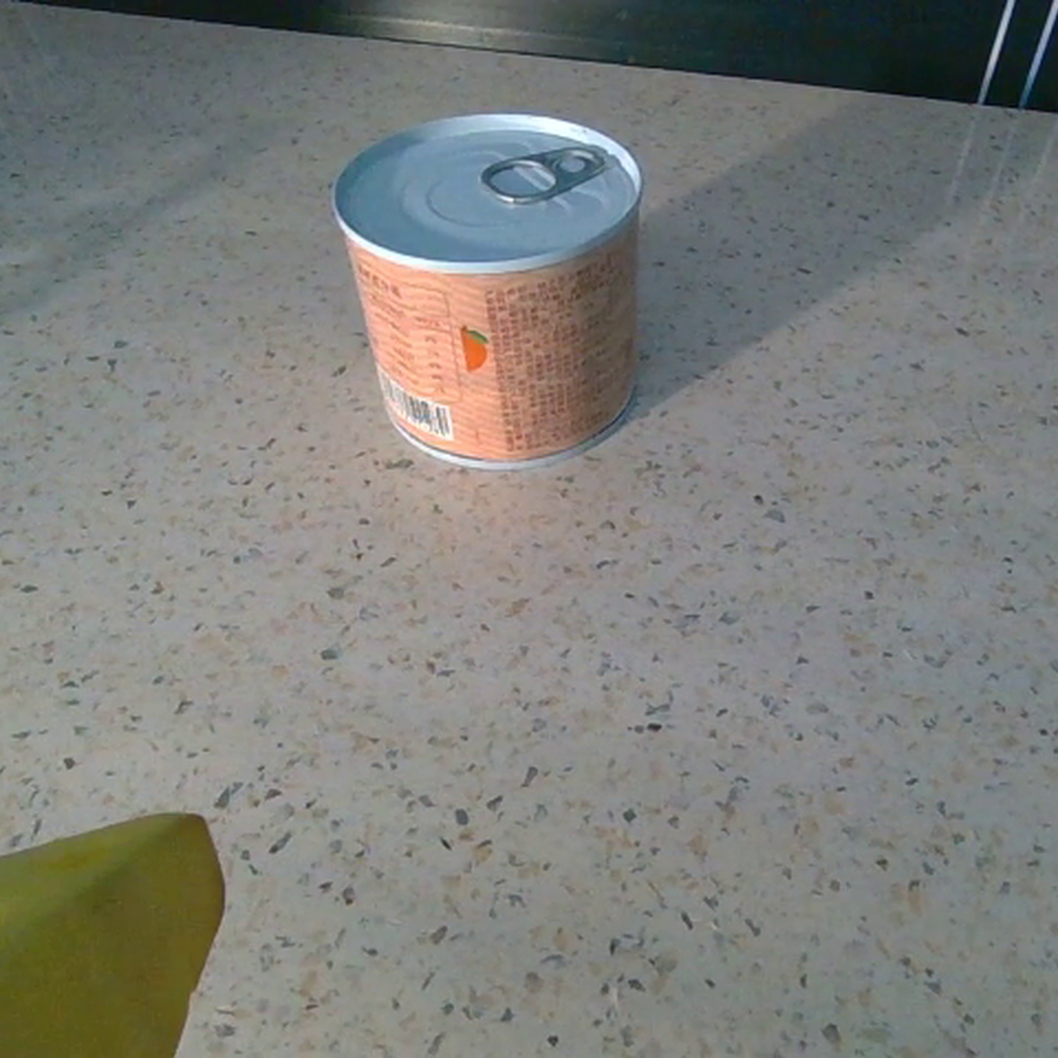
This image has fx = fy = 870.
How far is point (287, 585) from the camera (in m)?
0.205
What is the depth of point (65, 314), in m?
0.274
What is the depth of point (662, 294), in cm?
28.7
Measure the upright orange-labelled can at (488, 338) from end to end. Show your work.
Real size ≈ 9.5 cm
Edges: (488, 115), (488, 468)
Size in pixels = 468 − 115 = 353 px
